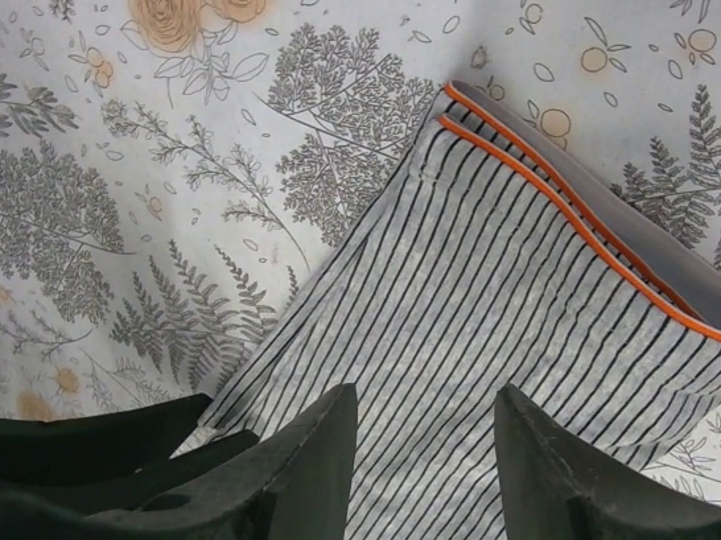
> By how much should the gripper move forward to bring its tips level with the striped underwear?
75 mm
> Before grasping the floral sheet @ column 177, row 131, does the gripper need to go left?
yes
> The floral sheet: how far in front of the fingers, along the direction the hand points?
160 mm
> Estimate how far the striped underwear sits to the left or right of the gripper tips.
30 mm to the right
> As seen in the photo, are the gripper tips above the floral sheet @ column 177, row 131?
no
